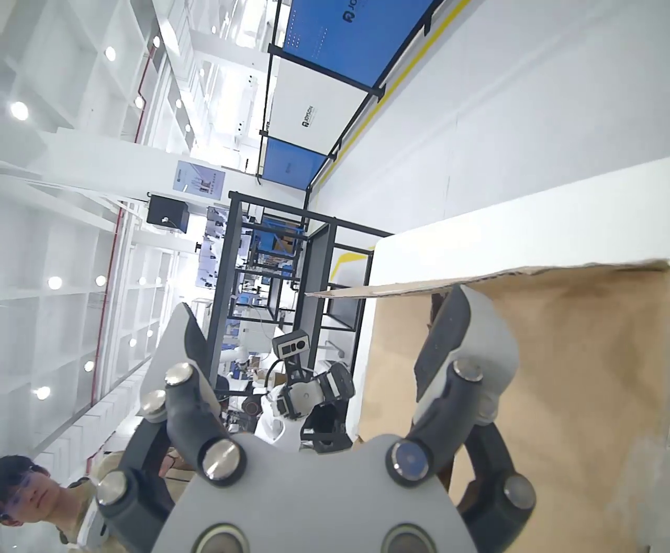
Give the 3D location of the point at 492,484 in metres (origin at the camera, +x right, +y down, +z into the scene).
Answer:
(0.046, 0.055, 0.065)

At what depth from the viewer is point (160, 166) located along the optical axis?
3.265 metres

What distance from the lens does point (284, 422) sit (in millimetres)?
470

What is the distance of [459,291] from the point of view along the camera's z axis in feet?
0.307

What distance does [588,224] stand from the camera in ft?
0.857

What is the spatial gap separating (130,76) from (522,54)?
4.987 m

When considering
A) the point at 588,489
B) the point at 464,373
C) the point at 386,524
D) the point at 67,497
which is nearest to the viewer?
the point at 386,524

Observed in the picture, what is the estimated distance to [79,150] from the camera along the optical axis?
2.908 meters

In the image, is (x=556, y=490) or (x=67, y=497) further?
(x=67, y=497)

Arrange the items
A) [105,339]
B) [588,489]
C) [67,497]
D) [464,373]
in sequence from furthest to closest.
[105,339], [67,497], [588,489], [464,373]

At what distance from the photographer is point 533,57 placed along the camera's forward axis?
37.27 inches

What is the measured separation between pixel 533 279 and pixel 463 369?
6.20 inches

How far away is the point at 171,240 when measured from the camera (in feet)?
14.956

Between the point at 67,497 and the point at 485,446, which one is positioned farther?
the point at 67,497

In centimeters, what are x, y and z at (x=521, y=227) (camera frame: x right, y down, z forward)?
(27.6, -7.5, 34.1)

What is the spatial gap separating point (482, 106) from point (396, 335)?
1.471 m

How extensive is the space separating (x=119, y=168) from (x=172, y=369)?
4.237 metres

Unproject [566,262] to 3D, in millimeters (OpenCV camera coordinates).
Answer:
(283, -22, 278)

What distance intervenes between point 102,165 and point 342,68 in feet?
10.229

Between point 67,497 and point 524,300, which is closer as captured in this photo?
point 524,300

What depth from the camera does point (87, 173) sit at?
9.720 feet

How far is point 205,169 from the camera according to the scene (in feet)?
11.460

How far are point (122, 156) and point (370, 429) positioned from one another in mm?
4233
